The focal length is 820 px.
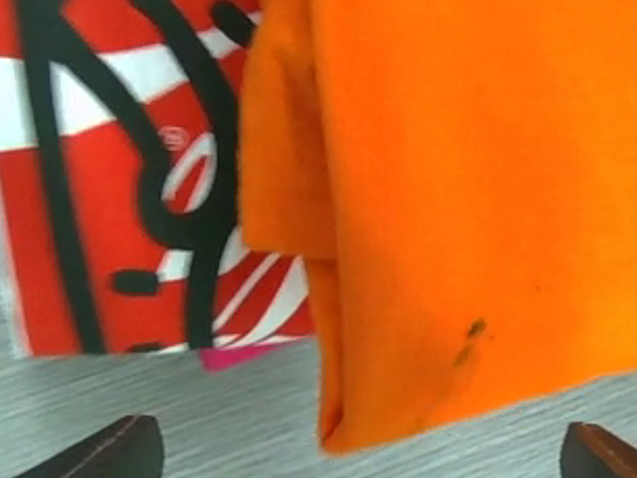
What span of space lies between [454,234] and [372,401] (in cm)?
3.9

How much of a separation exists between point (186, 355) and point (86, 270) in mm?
61

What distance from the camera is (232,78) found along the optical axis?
19.3 centimetres

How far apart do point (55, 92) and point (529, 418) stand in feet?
0.570

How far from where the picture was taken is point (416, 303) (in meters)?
0.170

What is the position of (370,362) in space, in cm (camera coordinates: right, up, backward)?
(1.1, -2.6, -17.1)

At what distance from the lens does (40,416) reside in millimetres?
231

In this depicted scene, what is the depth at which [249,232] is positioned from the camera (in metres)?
0.176

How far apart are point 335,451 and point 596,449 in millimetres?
66

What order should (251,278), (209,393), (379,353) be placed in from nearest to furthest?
1. (379,353)
2. (251,278)
3. (209,393)

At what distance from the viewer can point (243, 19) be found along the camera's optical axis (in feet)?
0.640

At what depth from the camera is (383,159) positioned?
167mm

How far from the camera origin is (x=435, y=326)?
0.172 metres

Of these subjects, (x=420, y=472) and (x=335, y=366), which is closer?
(x=335, y=366)

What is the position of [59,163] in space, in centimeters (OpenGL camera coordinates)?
(-5.5, 1.6, -18.2)

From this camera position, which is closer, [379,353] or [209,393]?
[379,353]

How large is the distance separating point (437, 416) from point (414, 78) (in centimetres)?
7.2

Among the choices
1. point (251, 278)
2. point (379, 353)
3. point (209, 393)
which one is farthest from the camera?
point (209, 393)

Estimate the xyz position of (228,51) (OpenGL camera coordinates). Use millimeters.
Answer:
(-20, 42, -194)

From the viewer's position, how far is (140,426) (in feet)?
0.465

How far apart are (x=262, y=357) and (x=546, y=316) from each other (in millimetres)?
94

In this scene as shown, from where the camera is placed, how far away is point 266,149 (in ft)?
0.566
